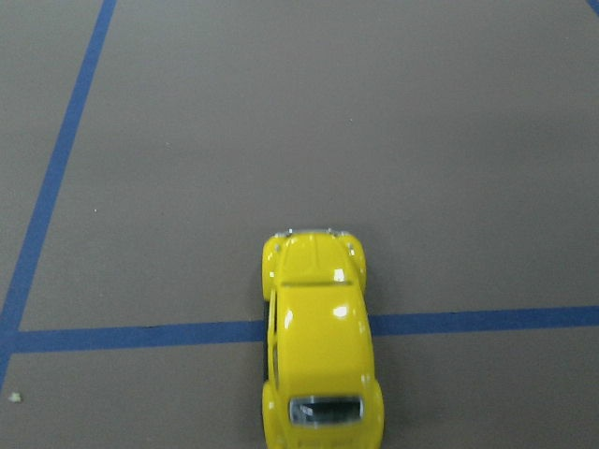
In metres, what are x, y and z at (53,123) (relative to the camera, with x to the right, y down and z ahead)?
(-0.155, -0.064, 0.273)

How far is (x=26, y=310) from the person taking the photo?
20.7cm

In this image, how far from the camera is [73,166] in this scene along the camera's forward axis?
0.255 m

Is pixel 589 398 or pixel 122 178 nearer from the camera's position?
pixel 589 398

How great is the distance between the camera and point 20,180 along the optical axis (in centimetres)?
24.8

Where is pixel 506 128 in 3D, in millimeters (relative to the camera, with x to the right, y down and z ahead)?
(136, -64, 284)

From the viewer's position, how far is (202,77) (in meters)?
0.301

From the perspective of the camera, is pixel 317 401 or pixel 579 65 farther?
pixel 579 65

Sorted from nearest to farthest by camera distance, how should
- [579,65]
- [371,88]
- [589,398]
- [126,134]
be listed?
[589,398], [126,134], [371,88], [579,65]

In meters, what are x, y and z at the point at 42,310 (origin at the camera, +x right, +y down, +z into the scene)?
(-0.123, 0.040, 0.207)

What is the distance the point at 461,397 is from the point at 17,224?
24.0cm

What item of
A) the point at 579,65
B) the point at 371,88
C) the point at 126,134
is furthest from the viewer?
the point at 579,65

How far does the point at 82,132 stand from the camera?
0.270m

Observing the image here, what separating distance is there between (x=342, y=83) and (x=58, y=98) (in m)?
0.190

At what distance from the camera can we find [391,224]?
0.240 metres

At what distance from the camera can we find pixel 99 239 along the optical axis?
0.752 feet

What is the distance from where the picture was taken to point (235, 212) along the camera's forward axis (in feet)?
0.792

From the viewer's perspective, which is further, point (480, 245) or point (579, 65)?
point (579, 65)

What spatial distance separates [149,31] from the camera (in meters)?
0.327

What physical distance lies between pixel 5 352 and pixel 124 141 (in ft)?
0.436

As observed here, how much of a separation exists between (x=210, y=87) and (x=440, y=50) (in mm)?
174

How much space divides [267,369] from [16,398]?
0.108 meters

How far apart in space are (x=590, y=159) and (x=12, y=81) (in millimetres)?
381
